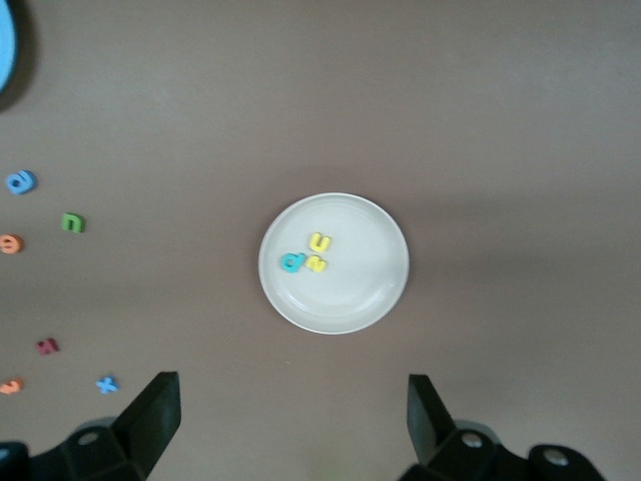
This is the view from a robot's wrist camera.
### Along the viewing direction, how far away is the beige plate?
21.4 inches

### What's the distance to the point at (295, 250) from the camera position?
20.8 inches

